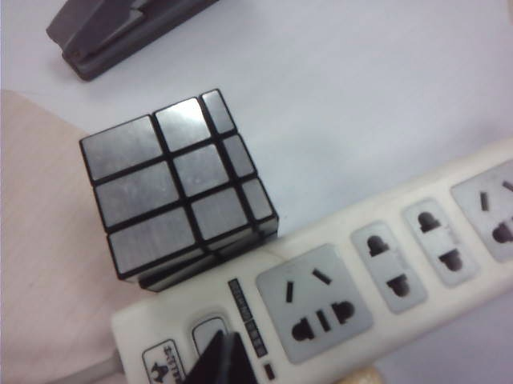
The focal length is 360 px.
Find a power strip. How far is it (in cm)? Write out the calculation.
Location: (345, 290)
Edge pixels: (306, 228), (367, 363)
Apparent size = √((367 − 306)² + (363 − 228)²) = 148 px
Physical size ≈ 5.4 cm
Depth = focal length × physical size ÷ apparent size = 360 × 5.4 ÷ 148 = 13.1 cm
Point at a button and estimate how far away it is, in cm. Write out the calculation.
Location: (205, 331)
Edge pixels: (195, 343), (222, 320)
Apparent size = √((222 − 195)² + (343 − 320)²) = 35 px
Physical size ≈ 1.2 cm
Depth = focal length × physical size ÷ apparent size = 360 × 1.2 ÷ 35 = 12.3 cm
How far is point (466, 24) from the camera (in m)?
0.222
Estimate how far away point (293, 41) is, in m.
0.221
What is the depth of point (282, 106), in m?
0.206
